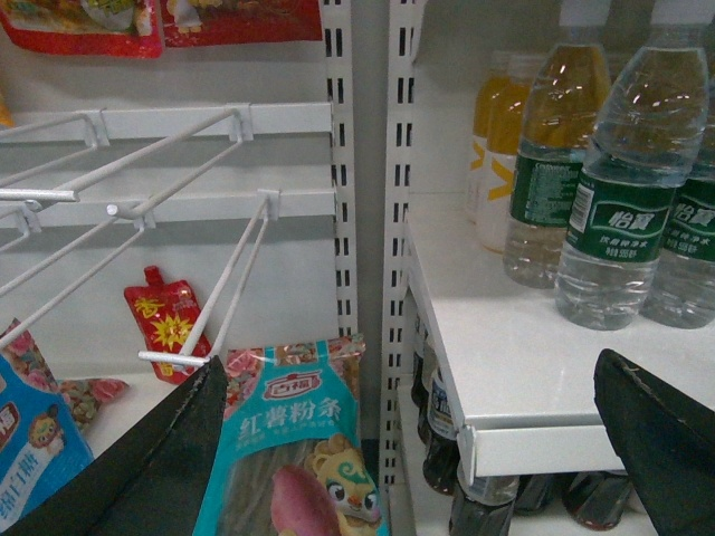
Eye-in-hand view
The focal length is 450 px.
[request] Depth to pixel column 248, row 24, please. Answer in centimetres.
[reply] Approximately 40.4 centimetres.
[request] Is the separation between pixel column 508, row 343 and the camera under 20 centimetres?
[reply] No
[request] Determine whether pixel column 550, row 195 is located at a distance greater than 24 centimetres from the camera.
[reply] Yes
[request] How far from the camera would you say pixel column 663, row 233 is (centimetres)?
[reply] About 30.7 centimetres.
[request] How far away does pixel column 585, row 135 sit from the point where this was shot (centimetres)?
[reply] 33.3 centimetres.
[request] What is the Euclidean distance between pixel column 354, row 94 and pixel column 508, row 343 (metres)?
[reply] Straight line: 0.333 metres.
